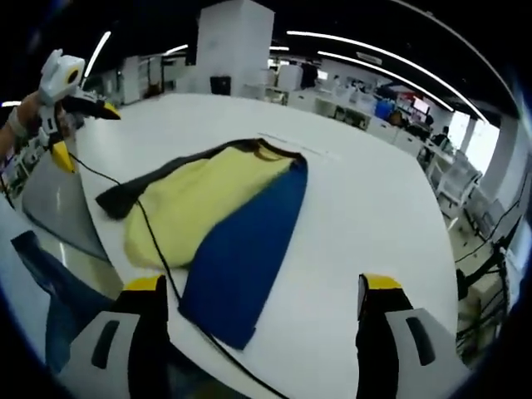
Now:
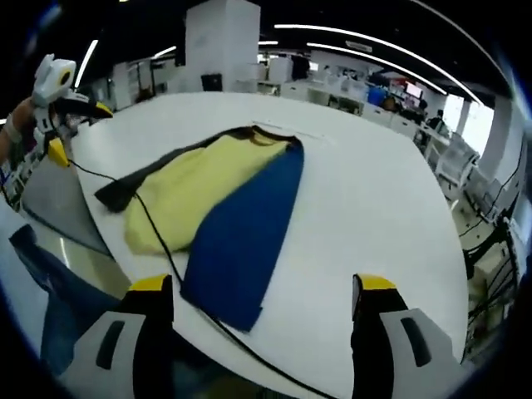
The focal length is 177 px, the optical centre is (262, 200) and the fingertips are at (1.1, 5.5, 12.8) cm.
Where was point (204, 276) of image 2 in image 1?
[202, 295]
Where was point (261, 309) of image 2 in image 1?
[255, 329]
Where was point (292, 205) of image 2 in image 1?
[293, 224]
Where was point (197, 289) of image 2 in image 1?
[195, 306]
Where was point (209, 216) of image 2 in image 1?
[209, 234]
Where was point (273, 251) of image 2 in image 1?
[271, 271]
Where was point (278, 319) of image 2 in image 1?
[271, 339]
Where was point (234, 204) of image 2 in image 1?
[236, 221]
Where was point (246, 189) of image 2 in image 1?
[248, 208]
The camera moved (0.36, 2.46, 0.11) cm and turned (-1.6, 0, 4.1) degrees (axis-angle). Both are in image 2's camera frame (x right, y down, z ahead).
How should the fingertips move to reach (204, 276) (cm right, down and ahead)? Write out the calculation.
Same point in image 1: (202, 295)
Lens distortion: too large to triangulate
Depth by eye ≈ 17.8 cm
Right of the camera ≈ -6.4 cm
Down from the camera ≈ 8.5 cm
Offset = (right, down, depth) − fingertips = (-6.4, 8.5, 17.8) − (1.1, 5.5, 12.8) = (-7.5, 3.0, 5.0) cm
Between the fingers? no
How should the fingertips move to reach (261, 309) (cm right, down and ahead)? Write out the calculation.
Same point in image 1: (255, 329)
Lens distortion: too large to triangulate
Depth by eye ≈ 16.4 cm
Right of the camera ≈ -0.1 cm
Down from the camera ≈ 11.7 cm
Offset = (right, down, depth) − fingertips = (-0.1, 11.7, 16.4) − (1.1, 5.5, 12.8) = (-1.2, 6.2, 3.6) cm
Between the fingers? no
